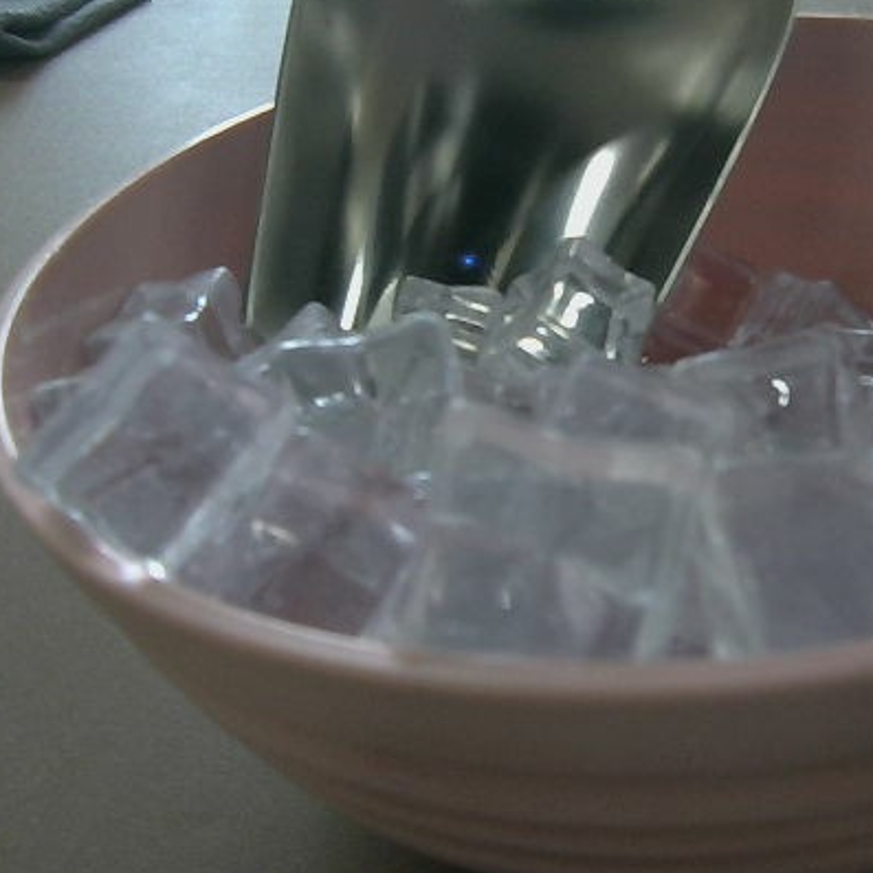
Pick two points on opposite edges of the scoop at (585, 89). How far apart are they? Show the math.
Real span ≈ 9.7 cm
Edge pixels: (278, 89), (764, 89)
Span in the image = 764 − 278 = 486 px
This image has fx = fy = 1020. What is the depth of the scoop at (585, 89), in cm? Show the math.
Depth = focal length × real span / span in the image = 1020 × 9.7 / 486 = 20.4 cm
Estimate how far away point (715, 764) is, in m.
0.103
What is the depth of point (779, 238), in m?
0.245
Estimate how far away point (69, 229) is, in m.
0.171
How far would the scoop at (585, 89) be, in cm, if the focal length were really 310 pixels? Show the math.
Depth = focal length × real span / span in the image = 310 × 9.7 / 486 = 6.2 cm
